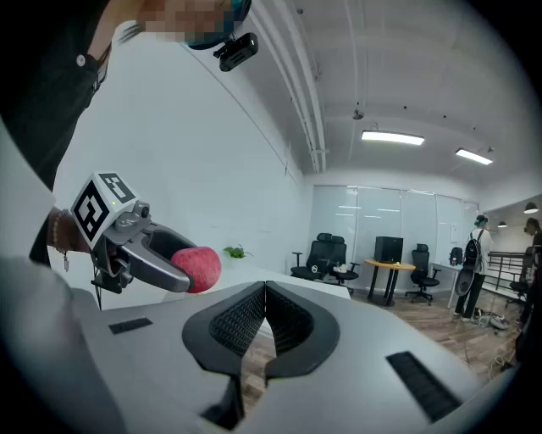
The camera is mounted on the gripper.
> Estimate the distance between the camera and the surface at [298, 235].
Around 9.8 ft
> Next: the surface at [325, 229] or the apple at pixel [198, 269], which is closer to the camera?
The apple at pixel [198, 269]
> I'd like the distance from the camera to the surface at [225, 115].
Around 2.7 ft
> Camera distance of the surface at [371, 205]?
Around 8.2 ft
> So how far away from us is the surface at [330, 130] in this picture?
Around 8.3 ft
